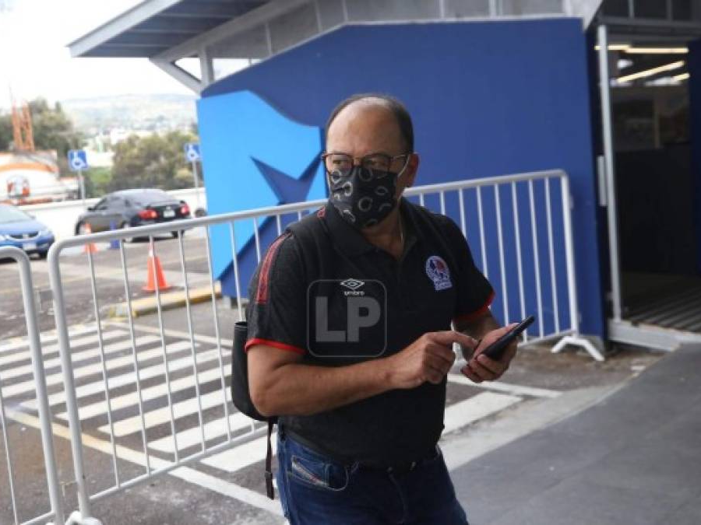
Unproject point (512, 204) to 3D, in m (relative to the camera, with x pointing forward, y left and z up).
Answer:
(6.88, -1.36, 0.49)

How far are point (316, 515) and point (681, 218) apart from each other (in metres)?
7.27

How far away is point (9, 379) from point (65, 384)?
14.8ft

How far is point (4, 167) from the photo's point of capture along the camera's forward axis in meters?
56.1

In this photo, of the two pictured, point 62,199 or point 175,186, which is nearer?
point 62,199

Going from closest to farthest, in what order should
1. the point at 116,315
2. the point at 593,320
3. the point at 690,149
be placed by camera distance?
the point at 593,320, the point at 690,149, the point at 116,315

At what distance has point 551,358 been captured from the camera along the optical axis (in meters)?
6.76

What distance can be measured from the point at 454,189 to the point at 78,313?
7525mm

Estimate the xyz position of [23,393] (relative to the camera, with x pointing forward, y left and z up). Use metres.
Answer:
(7.32, 2.92, -1.17)

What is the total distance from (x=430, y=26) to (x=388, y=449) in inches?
244

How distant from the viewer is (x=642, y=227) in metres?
8.76

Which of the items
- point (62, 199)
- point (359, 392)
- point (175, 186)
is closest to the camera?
point (359, 392)

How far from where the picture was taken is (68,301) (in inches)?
513

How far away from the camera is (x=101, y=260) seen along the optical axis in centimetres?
1885

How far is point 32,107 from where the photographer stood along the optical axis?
224ft

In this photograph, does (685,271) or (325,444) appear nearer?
(325,444)

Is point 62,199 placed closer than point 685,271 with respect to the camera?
No

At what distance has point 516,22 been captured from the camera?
6.78 meters

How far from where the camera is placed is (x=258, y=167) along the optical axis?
974cm

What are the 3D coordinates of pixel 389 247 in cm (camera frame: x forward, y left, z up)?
(202, -10, 4)

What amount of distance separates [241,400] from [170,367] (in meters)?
5.85

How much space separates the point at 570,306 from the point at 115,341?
5.22 metres

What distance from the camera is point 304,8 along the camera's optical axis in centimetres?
903
